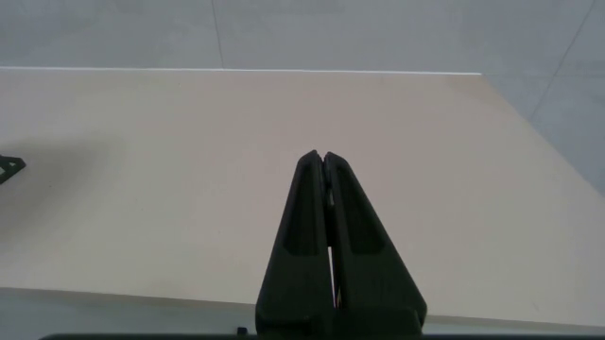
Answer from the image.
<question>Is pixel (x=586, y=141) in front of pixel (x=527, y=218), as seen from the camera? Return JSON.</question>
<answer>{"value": false}</answer>
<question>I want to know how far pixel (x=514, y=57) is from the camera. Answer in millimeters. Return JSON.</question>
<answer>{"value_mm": 659}</answer>
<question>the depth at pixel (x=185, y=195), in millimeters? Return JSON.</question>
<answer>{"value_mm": 387}</answer>
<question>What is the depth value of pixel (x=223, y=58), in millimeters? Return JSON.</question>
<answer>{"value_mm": 733}</answer>
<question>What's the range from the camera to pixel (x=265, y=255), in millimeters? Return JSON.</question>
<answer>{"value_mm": 328}</answer>
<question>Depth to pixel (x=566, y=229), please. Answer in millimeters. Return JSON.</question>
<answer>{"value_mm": 352}</answer>
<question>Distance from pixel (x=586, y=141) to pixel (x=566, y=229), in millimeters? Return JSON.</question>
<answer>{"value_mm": 609}</answer>
